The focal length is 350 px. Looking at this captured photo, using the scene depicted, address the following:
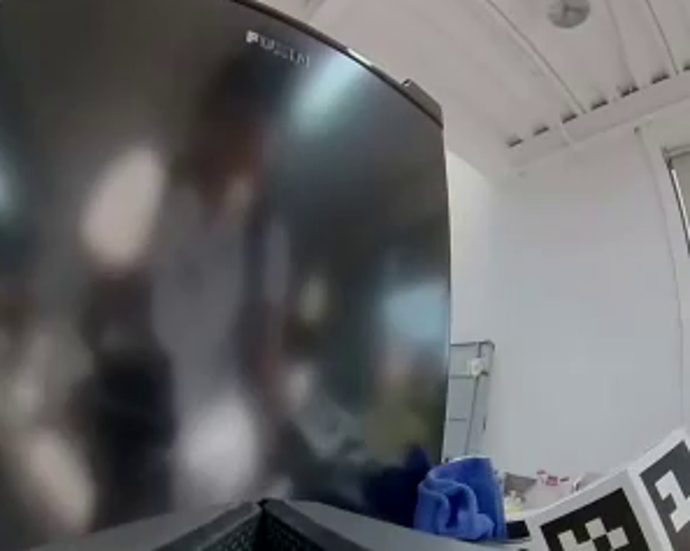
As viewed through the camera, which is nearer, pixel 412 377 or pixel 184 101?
pixel 184 101

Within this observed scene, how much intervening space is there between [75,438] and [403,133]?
0.350 m

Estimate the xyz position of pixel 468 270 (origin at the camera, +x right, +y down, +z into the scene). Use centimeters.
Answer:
(109.1, -5.4, 317.3)

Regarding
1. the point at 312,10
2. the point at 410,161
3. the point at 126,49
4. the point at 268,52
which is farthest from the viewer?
the point at 312,10

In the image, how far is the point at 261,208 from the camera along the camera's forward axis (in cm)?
22.2

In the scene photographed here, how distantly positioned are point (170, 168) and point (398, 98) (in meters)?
0.240

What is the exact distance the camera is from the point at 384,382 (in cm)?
27.0

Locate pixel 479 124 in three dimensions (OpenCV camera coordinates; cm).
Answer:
(105.7, -116.5, 270.1)

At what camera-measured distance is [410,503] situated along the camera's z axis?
277mm

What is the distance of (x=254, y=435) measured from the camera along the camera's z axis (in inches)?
7.72

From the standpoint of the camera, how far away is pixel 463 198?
3373mm

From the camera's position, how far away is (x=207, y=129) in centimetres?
20.8

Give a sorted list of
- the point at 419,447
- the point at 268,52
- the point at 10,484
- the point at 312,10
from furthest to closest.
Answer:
the point at 312,10, the point at 419,447, the point at 268,52, the point at 10,484

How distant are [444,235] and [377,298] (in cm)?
11.2

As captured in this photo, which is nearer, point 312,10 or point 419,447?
point 419,447

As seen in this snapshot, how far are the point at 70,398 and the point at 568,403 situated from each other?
2846 millimetres

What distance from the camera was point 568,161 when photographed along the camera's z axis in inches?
104.88

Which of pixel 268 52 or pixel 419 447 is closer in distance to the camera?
pixel 268 52

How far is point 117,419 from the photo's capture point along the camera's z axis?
5.84 inches

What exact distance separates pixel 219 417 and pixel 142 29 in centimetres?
26.4

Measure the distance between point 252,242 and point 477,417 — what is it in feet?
9.518

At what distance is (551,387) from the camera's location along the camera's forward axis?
2.379m

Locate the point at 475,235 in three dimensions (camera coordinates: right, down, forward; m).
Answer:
(1.155, -0.361, 3.186)
